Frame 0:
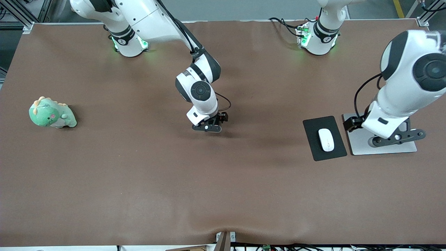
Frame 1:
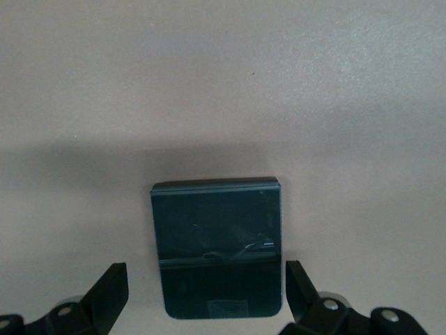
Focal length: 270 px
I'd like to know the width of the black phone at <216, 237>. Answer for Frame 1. The black phone at <216, 237> is roughly 68 millimeters across.
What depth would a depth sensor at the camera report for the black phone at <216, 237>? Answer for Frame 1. The black phone at <216, 237> appears at a camera distance of 145 millimeters.
